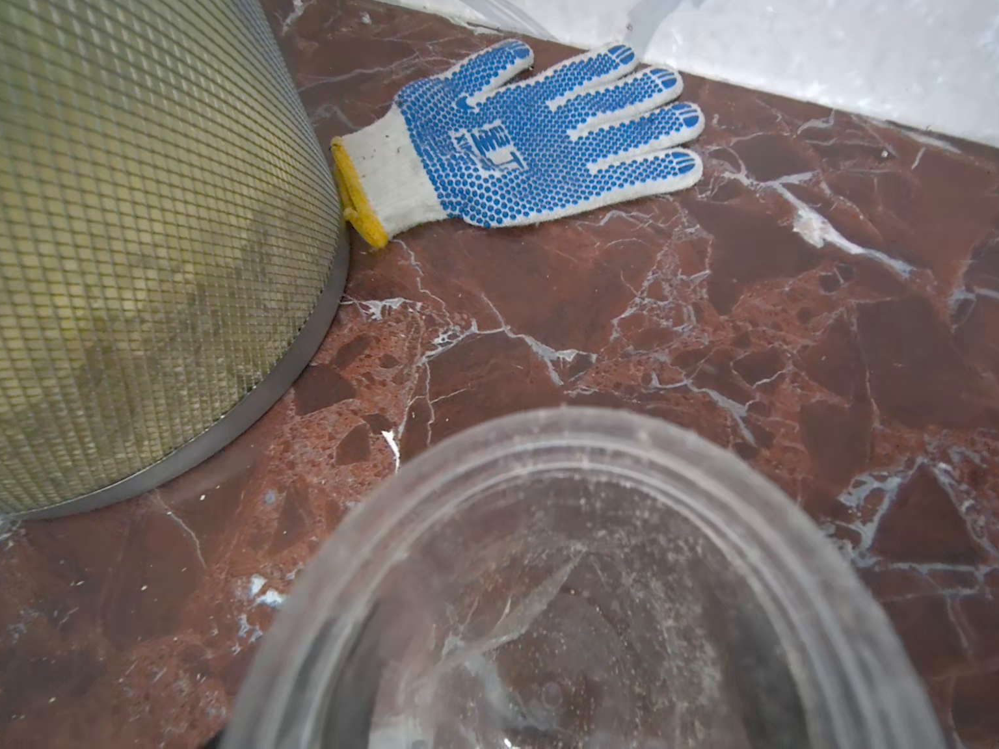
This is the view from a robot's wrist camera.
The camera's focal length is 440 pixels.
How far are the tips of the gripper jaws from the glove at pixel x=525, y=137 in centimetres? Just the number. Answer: 24.2
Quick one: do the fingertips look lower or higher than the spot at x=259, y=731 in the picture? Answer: higher
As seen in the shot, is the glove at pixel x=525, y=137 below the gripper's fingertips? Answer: no
